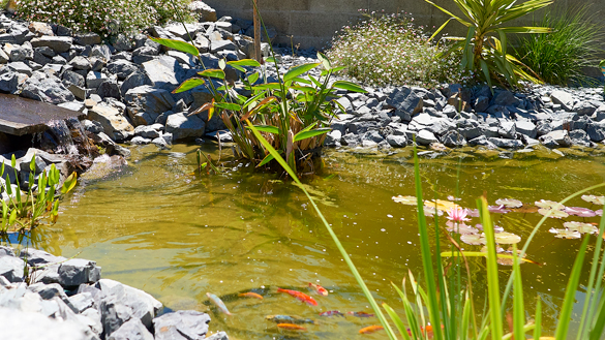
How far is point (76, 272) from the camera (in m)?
2.430
